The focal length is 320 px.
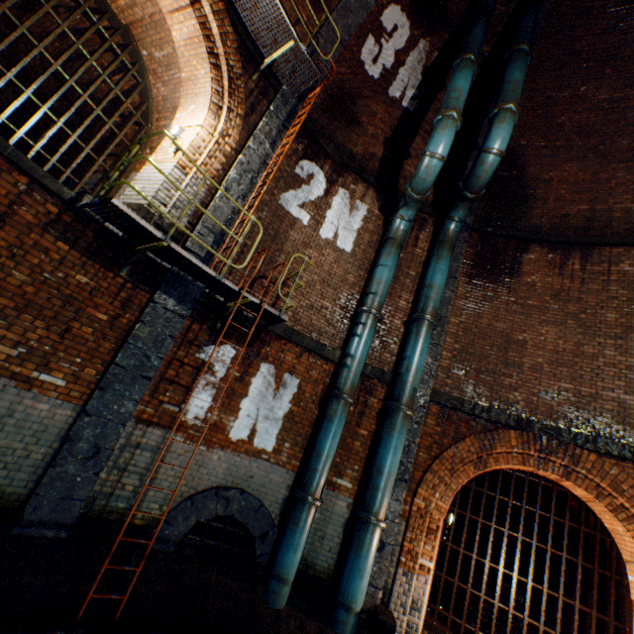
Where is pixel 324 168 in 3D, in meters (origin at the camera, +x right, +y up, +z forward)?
(0.19, 3.83, 8.20)

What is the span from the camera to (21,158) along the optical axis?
400cm

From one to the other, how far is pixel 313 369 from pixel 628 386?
6.40 metres

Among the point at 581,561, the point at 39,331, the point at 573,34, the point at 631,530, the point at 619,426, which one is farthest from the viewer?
the point at 573,34

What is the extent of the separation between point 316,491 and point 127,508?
3188 mm

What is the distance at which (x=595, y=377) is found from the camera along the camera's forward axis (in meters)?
6.70

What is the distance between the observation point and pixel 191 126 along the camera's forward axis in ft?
20.5

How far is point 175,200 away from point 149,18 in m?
4.66

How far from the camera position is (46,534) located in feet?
14.5

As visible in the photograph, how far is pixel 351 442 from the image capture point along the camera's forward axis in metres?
6.87

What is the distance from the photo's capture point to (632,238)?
7.56 metres

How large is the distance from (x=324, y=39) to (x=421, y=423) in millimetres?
9513

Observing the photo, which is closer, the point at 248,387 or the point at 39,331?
the point at 39,331

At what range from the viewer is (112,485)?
5.09m

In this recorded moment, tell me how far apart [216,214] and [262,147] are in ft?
6.54

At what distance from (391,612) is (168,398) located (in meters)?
5.55

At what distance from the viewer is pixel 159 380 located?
560 centimetres

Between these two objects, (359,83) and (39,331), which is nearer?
(39,331)

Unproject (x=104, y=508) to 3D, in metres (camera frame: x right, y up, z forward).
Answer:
(-3.36, -3.03, 5.02)

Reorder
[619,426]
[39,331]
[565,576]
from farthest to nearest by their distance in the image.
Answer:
[565,576] → [619,426] → [39,331]

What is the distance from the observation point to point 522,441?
6.54 metres

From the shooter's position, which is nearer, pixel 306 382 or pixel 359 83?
pixel 306 382

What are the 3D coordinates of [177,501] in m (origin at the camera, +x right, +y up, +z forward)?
(-2.45, -3.26, 5.59)
